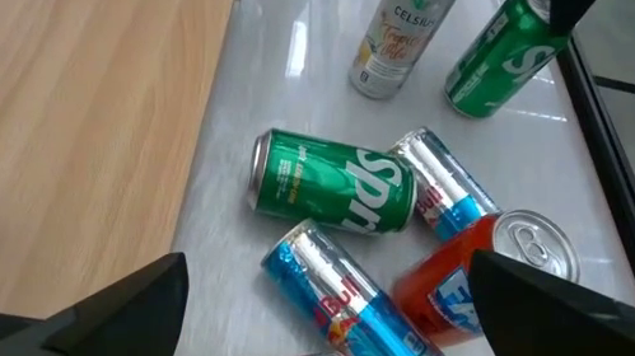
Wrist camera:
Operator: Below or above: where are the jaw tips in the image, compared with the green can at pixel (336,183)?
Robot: In the image, the jaw tips are below the green can at pixel (336,183).
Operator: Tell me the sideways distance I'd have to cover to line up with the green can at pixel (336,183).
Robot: I'd say 0.9 in to the right.
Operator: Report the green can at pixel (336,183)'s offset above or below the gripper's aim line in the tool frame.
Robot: In gripper coordinates, the vertical correction needed to align with the green can at pixel (336,183) is 1.2 in down.
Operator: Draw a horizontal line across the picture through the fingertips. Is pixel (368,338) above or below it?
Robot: In the picture, pixel (368,338) is below the fingertips.
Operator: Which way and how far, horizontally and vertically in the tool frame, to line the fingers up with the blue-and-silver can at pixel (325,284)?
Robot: Shift 0.5 in to the right and 3.4 in down.
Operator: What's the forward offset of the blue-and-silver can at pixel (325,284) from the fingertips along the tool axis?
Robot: 5.5 in ahead.
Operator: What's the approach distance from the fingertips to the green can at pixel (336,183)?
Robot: Estimated 7.2 in.
